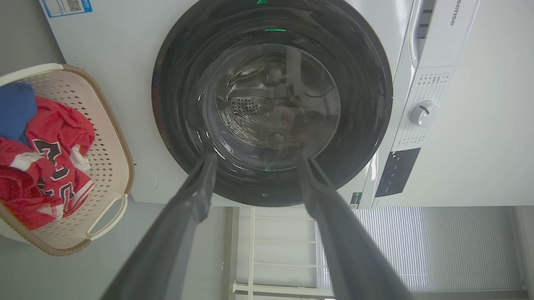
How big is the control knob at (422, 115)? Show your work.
Physical span ≈ 5.7 cm
Endpoints: (418, 126), (429, 100)
Apparent span = sqrt((429 - 418)^2 + (126 - 100)^2) = 28 px
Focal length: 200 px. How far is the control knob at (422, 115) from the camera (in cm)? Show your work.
Distance from the camera = focal length * physical span / apparent span = 200 * 5.7 / 28 = 40.7 cm
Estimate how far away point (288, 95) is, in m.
0.469
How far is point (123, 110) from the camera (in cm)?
48.3
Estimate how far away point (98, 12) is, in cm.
37.6
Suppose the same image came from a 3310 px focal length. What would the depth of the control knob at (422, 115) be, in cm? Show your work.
Distance from the camera = focal length * physical span / apparent span = 3310 * 5.7 / 28 = 673.8 cm
